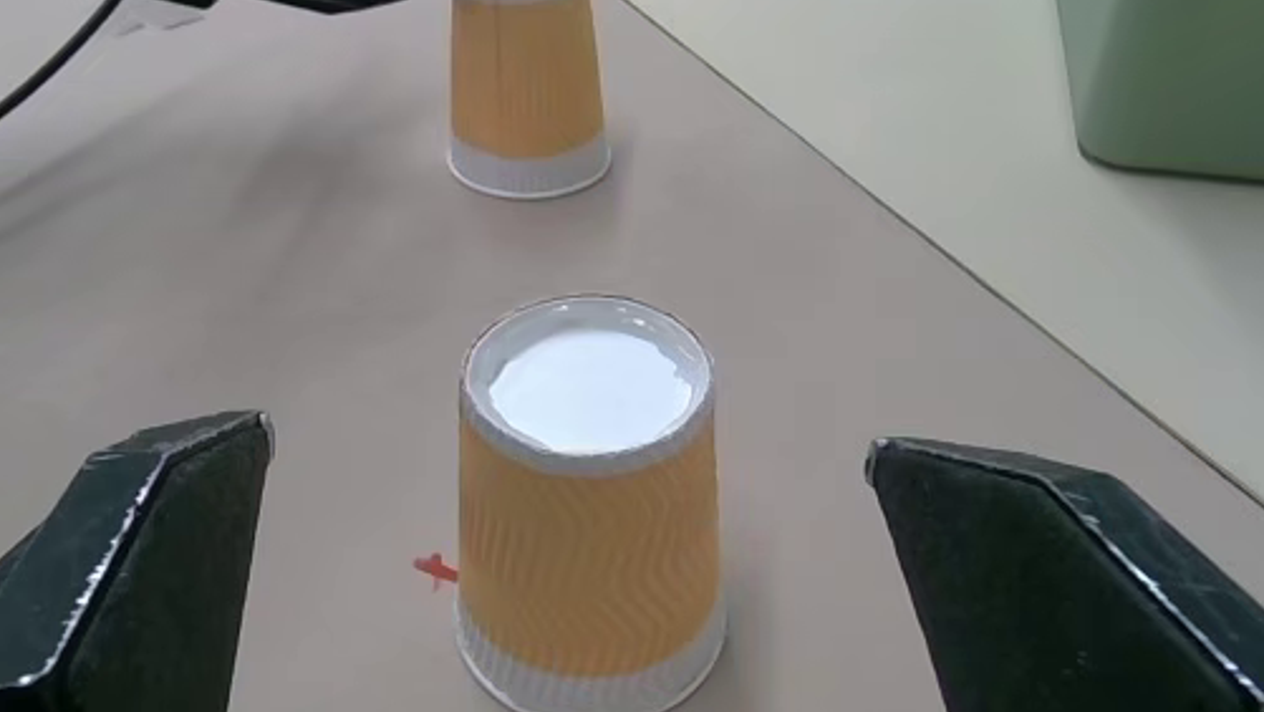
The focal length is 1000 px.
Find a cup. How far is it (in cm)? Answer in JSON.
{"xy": [589, 594], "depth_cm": 20.9}
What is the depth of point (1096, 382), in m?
0.321
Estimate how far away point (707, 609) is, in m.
0.232
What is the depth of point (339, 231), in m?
0.399
